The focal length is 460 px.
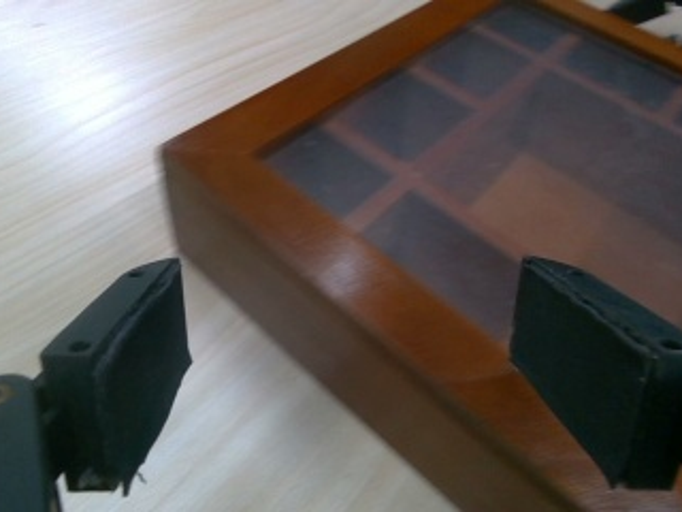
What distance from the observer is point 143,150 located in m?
0.24

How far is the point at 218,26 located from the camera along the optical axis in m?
0.31

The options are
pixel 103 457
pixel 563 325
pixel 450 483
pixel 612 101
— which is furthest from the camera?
pixel 612 101

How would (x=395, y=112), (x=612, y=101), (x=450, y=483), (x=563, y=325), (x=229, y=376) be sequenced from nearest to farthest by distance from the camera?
(x=563, y=325) → (x=450, y=483) → (x=229, y=376) → (x=395, y=112) → (x=612, y=101)

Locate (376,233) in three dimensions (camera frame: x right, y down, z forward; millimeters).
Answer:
(12, -8, 170)

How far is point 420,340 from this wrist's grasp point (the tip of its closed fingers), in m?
0.04

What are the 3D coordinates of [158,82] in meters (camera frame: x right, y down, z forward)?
(-0.112, -0.106, 0.274)

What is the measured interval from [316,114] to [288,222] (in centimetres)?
6.1

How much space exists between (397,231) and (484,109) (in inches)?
3.59

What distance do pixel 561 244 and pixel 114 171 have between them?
212mm

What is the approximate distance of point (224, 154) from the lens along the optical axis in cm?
17.5

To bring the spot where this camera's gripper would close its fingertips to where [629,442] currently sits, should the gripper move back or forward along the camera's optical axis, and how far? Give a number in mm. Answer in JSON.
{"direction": "back", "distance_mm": 43}

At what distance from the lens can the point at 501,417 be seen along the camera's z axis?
13.3cm

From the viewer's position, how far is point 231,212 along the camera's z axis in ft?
0.53

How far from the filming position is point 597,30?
275 millimetres

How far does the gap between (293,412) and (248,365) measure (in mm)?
27

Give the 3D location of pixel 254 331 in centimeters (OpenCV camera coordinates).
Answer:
(-3.8, 3.3, 19.9)

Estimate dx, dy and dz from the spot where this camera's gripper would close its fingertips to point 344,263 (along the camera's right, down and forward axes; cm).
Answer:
(0.0, -0.5, 4.1)

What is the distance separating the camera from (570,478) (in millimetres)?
124

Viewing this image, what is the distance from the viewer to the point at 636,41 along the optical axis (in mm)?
269

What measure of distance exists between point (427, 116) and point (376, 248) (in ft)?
0.28

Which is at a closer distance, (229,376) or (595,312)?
(595,312)

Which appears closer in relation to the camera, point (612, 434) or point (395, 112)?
point (612, 434)

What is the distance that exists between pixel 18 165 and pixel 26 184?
0.01 meters

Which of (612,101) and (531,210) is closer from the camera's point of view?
(531,210)

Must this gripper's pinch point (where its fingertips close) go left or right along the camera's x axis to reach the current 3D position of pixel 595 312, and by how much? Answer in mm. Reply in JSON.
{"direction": "right", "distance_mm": 41}

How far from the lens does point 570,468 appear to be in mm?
123
